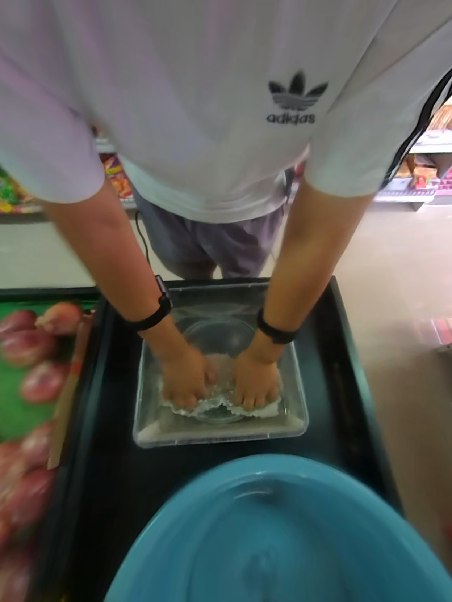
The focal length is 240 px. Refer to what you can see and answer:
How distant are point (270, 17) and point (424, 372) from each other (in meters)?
1.783

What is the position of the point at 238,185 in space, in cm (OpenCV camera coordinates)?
(1.7, -16.6, 33.8)

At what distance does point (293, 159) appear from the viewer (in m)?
0.275

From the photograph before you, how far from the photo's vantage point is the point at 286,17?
0.159 meters

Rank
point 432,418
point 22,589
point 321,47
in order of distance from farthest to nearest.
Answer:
point 432,418 → point 22,589 → point 321,47

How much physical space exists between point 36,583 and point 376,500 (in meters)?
0.553

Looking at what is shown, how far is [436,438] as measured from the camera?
1193mm

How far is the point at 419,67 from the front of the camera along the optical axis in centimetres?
16.0

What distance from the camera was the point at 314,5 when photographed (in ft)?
0.501

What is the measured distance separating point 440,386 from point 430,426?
8.56 inches

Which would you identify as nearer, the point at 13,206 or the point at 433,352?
the point at 433,352

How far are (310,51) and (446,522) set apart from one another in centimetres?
171.3

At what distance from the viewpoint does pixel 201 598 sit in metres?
0.407

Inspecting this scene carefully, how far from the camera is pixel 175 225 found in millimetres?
541

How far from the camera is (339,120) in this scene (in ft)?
0.658

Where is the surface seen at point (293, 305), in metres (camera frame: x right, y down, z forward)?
(0.091, 0.006, 0.317)

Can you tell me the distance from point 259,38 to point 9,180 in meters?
2.043

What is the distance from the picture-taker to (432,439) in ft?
3.959

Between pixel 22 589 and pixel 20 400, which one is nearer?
pixel 22 589

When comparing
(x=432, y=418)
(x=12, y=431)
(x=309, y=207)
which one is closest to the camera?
(x=309, y=207)

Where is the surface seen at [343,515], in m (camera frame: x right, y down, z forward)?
(0.190, 0.347, 0.381)

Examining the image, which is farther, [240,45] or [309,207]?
[309,207]

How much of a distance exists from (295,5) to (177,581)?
71.3 cm
